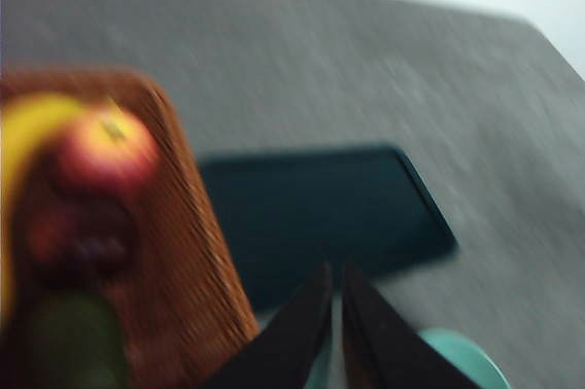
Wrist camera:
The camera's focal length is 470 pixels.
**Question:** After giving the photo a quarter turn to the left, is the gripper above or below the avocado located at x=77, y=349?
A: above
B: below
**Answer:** A

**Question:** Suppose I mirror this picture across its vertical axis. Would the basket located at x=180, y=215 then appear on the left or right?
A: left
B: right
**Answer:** B

